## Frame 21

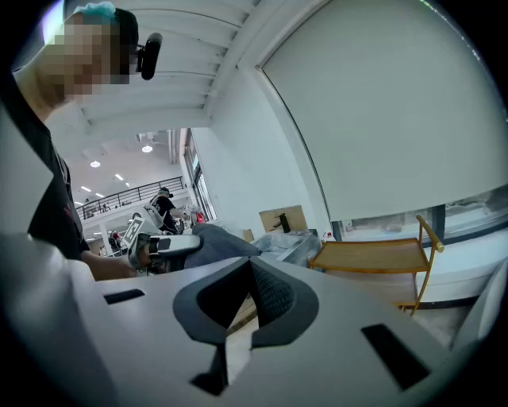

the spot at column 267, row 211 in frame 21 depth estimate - 4.3 feet
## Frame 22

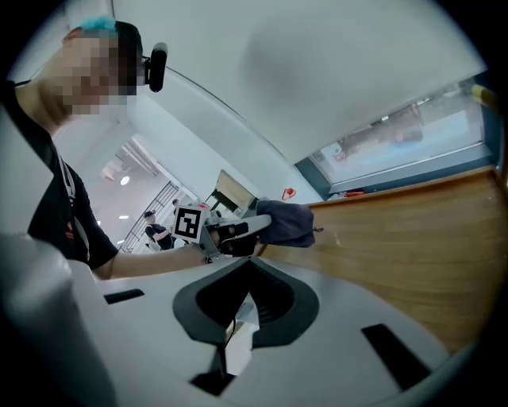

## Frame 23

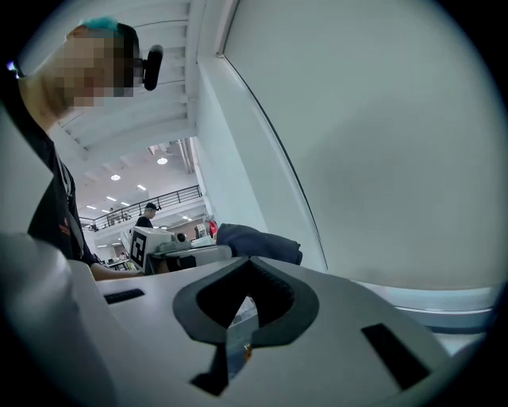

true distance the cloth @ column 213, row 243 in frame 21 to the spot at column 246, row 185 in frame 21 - 4.4 feet
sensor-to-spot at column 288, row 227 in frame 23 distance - 1.6 feet
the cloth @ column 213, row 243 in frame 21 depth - 0.6 feet
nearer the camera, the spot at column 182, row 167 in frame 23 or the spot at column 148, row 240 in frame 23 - The spot at column 148, row 240 in frame 23
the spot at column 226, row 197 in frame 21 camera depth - 7.0 feet
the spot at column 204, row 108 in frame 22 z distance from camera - 1.6 feet
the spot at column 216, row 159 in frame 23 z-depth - 3.0 feet
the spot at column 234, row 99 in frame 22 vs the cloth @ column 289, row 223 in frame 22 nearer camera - The cloth @ column 289, row 223 in frame 22
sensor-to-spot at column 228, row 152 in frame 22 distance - 1.6 feet
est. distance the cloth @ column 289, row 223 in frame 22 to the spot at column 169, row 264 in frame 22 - 0.8 feet
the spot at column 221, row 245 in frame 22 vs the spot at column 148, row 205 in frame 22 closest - The spot at column 221, row 245 in frame 22
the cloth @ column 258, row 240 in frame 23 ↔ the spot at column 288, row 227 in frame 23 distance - 1.2 feet
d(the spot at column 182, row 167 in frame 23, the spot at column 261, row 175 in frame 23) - 21.6 feet
